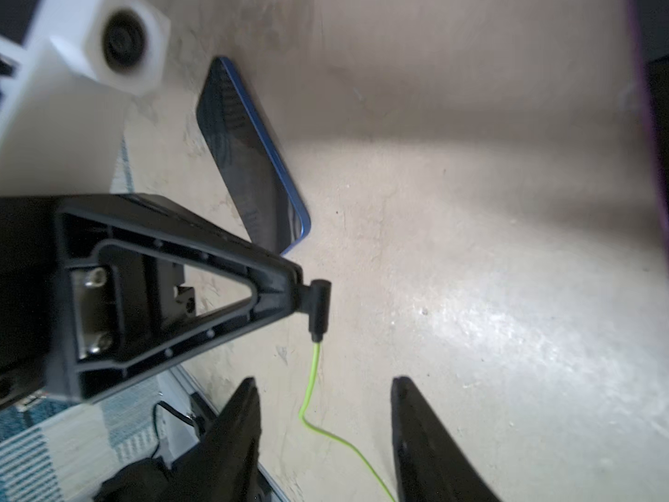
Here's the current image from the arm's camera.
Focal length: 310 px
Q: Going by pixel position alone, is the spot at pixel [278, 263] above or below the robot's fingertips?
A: above
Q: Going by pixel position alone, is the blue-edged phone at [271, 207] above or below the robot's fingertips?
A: above
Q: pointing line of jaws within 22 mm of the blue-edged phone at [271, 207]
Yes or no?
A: no
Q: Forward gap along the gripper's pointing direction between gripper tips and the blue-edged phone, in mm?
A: roughly 153 mm
